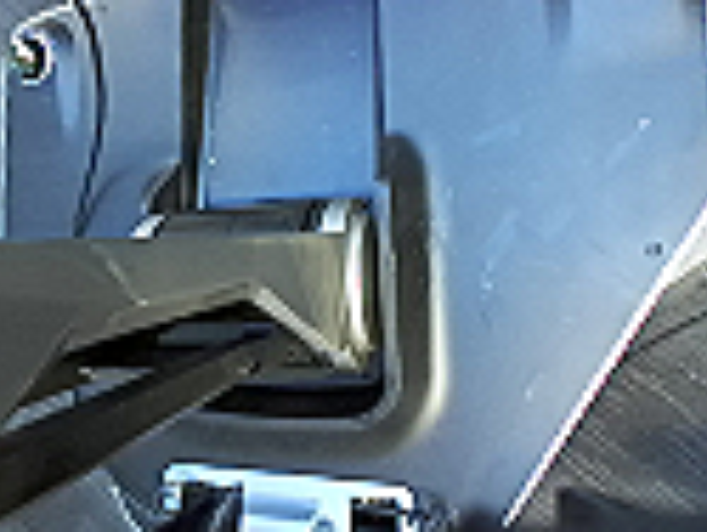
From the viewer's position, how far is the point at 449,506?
15.02 inches

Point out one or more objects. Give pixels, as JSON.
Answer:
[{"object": "dark bar", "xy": [144, 410]}]

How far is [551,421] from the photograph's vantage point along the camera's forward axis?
356 mm

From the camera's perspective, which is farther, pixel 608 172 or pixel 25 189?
pixel 25 189

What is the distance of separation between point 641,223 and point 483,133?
0.122 m

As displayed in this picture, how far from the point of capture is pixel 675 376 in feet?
1.874

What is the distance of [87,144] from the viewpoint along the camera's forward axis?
18.76 inches

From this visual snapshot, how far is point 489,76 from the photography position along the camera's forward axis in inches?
14.54

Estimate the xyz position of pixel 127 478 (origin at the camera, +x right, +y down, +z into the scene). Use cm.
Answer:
(-22.4, 21.1, 47.2)

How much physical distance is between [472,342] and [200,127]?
0.304 metres

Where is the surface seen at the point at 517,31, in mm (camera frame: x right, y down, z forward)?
(118, -169, 365)

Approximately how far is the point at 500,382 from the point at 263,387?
19.7 centimetres

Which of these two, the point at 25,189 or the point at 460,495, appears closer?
the point at 460,495

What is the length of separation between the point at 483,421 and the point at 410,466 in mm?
68

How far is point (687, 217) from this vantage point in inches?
13.16

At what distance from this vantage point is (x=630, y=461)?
1.939 feet

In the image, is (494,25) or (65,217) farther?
(65,217)

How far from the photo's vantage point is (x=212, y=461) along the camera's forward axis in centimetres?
44.2
